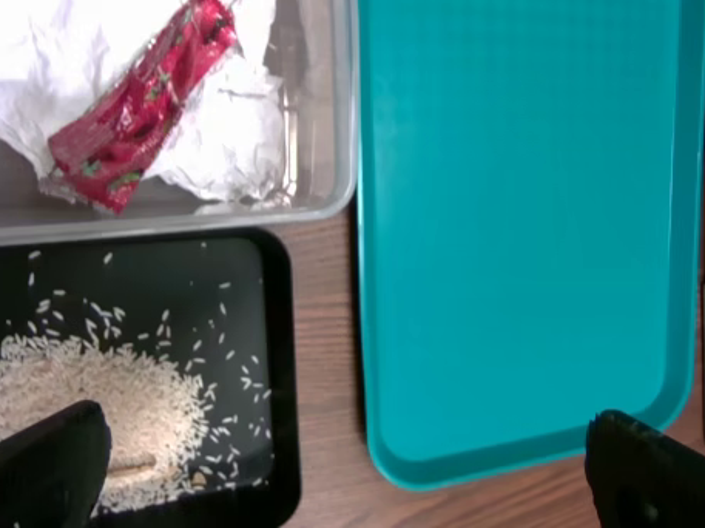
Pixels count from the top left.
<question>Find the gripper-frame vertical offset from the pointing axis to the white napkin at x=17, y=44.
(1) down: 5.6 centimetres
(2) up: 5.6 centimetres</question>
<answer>2</answer>
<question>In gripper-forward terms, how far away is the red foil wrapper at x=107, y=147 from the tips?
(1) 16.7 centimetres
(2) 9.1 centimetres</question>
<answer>1</answer>
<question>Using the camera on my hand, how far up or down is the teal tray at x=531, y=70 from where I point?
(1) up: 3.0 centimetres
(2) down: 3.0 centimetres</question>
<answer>1</answer>
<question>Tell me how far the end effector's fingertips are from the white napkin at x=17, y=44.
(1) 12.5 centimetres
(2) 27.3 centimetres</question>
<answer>2</answer>
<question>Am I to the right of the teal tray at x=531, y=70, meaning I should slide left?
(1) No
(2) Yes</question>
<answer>1</answer>
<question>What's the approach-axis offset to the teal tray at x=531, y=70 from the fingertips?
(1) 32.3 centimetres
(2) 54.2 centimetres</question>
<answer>1</answer>
